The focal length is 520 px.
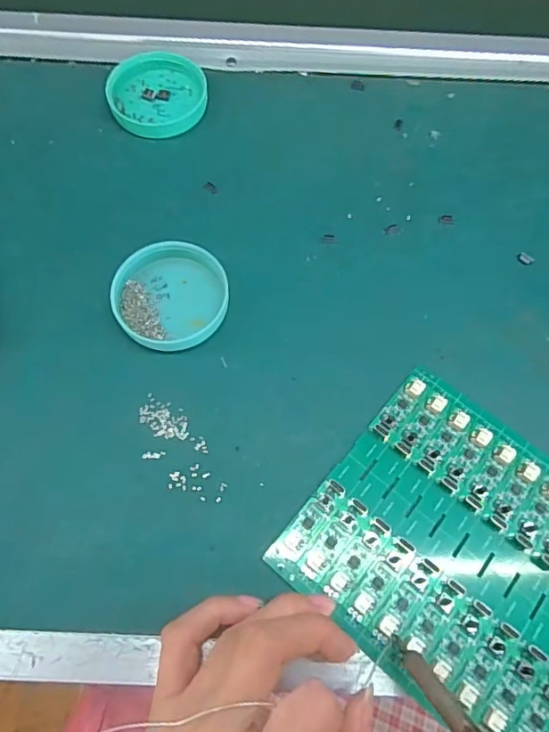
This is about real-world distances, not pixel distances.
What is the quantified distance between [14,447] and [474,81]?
1.298ft

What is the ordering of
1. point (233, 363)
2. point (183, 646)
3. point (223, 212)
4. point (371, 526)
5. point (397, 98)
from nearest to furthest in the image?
1. point (183, 646)
2. point (371, 526)
3. point (233, 363)
4. point (223, 212)
5. point (397, 98)

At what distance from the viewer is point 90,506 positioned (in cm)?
26.5

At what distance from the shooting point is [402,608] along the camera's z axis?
24.6 cm

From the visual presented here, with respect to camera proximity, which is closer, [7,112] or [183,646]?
[183,646]

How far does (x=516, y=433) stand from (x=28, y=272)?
0.292 m

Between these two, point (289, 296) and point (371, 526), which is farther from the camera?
point (289, 296)

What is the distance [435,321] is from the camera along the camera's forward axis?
12.20 inches

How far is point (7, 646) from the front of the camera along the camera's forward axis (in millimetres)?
237

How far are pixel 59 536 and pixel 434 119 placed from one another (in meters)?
0.356

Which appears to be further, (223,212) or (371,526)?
(223,212)

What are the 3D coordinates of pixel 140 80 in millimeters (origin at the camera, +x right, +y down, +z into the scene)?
(-95, -202, 368)

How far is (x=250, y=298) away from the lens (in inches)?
12.18

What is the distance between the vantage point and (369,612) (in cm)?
24.5

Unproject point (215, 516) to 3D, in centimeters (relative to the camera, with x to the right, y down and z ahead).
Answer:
(-3.0, 7.6, 26.3)

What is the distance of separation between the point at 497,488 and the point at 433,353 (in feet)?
0.265

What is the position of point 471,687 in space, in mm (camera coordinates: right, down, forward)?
(87, 141, 231)

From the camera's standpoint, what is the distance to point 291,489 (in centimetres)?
26.8

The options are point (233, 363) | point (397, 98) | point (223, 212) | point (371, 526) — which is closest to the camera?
point (371, 526)

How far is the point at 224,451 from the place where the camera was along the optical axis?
0.906 feet

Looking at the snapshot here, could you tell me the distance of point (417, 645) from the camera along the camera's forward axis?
0.770 ft

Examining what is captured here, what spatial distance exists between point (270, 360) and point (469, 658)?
0.173 metres

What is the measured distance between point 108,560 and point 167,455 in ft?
0.187
